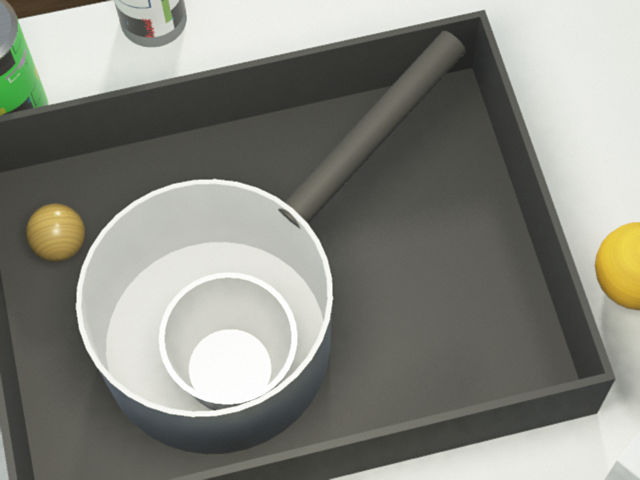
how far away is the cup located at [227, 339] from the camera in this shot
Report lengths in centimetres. 100.2
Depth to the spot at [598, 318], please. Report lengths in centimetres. 102.7
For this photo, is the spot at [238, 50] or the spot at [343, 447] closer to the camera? spot at [343, 447]
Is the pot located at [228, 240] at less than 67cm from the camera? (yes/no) No.
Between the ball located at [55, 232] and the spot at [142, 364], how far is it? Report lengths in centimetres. 11.4
